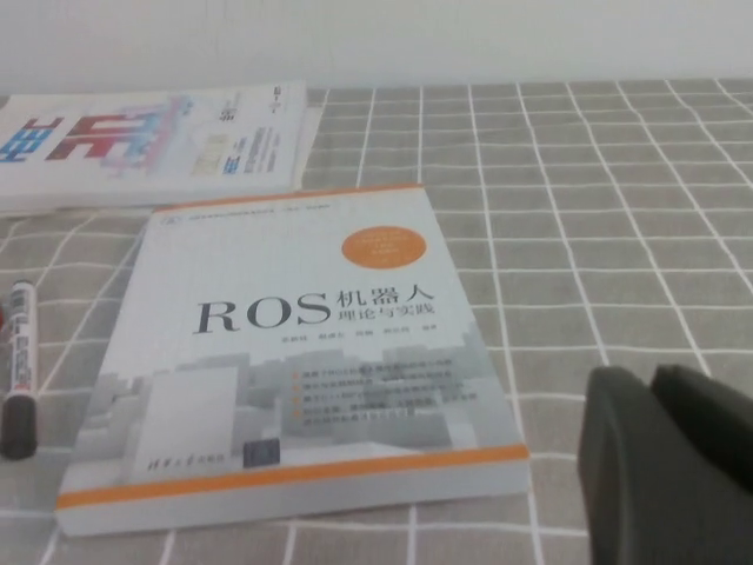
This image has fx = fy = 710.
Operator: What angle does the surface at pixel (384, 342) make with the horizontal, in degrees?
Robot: 0 degrees
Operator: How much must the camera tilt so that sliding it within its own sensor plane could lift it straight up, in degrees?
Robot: 33 degrees
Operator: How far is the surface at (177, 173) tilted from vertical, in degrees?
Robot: 88 degrees
